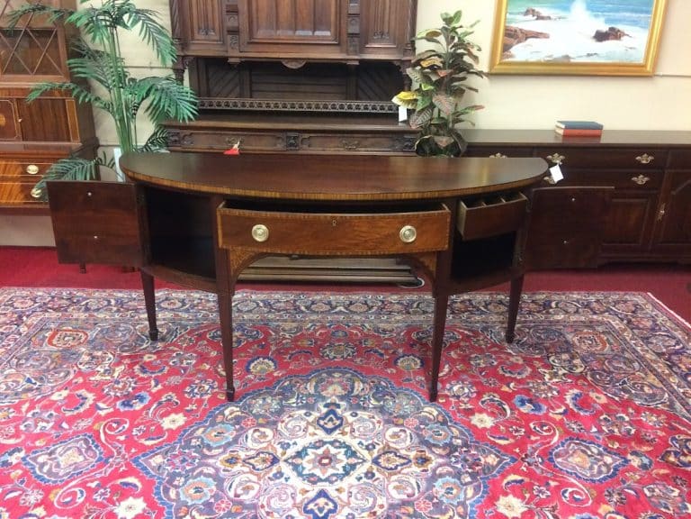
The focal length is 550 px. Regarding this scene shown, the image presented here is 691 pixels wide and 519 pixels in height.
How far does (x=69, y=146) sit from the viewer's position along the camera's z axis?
338cm

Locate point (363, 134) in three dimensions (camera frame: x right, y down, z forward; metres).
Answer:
(0.11, -0.72, 3.20)

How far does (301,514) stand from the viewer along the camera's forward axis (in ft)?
5.61

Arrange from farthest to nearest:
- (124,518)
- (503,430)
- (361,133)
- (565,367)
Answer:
1. (361,133)
2. (565,367)
3. (503,430)
4. (124,518)

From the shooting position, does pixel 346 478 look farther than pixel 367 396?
No

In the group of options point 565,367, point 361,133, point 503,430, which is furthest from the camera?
point 361,133

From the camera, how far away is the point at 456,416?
7.13 feet

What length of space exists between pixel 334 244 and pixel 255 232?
273 millimetres

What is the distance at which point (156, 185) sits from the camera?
2025 mm

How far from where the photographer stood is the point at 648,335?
9.23 feet

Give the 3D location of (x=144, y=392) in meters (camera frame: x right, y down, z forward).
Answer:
(-0.83, 0.55, 2.30)

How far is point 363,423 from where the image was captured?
2.13 m

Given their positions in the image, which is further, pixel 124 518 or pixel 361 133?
pixel 361 133

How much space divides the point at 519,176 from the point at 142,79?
2302 mm

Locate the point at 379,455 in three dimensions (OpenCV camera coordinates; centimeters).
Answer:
(12, 69, 196)

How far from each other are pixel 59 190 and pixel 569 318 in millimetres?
2513

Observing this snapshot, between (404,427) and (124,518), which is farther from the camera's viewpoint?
(404,427)

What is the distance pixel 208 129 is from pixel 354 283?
125 centimetres

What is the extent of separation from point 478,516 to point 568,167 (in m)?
2.34

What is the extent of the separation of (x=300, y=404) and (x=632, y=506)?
47.6 inches

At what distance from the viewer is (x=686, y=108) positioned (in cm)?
376

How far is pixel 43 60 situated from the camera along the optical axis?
134 inches

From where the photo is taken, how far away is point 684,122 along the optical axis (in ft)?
12.5
